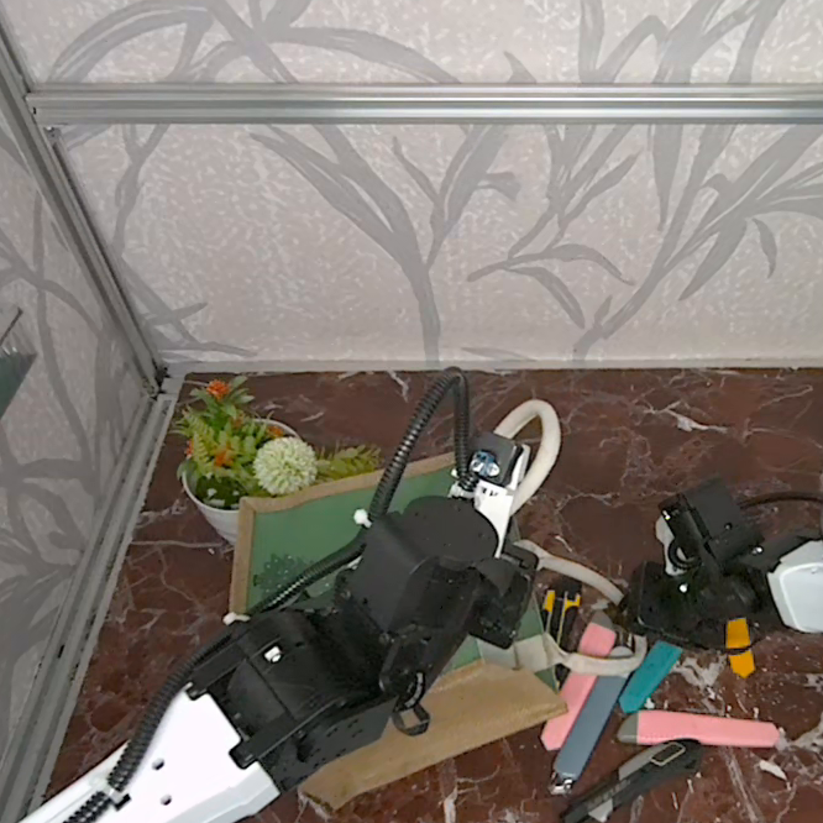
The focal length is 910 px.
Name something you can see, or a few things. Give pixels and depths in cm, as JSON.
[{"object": "black utility knife", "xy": [644, 772], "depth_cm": 87.1}]
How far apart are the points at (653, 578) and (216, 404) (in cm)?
48.5
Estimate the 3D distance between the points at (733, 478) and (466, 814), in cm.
50.5
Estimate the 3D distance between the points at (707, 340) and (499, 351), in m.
0.29
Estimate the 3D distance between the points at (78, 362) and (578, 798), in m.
0.78
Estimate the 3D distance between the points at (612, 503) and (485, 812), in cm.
38.6
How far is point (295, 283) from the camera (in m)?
1.17
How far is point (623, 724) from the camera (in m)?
0.91
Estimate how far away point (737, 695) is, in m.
0.94
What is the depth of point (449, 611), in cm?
50.8
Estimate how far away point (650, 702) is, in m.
0.93
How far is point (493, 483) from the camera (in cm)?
58.2
